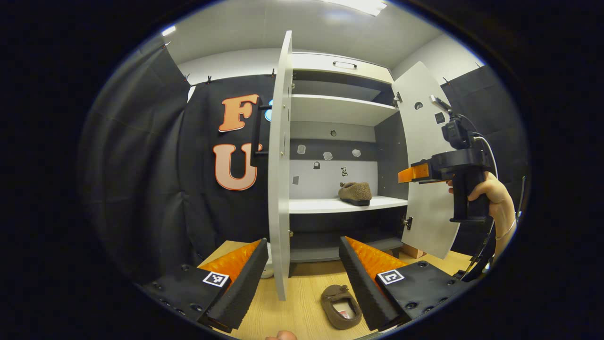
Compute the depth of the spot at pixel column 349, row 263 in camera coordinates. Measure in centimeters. 9.9
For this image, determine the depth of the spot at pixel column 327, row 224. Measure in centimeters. 73.9
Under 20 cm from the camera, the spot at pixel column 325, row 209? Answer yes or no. no
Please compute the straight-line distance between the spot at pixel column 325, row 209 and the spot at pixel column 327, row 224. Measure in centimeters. 34.1
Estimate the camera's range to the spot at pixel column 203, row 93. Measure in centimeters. 80.6
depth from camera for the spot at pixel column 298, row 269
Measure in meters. 0.493
